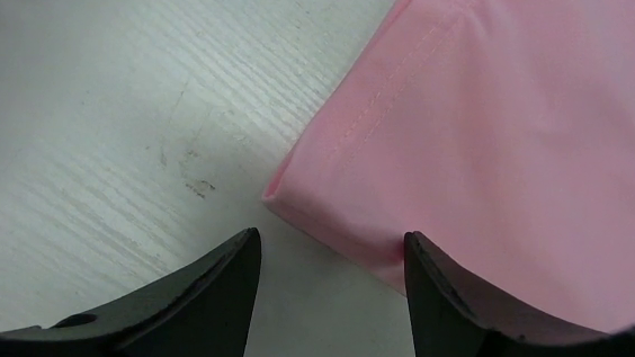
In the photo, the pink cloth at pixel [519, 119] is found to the right of the gripper.
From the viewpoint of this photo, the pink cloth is 6.9 in away.
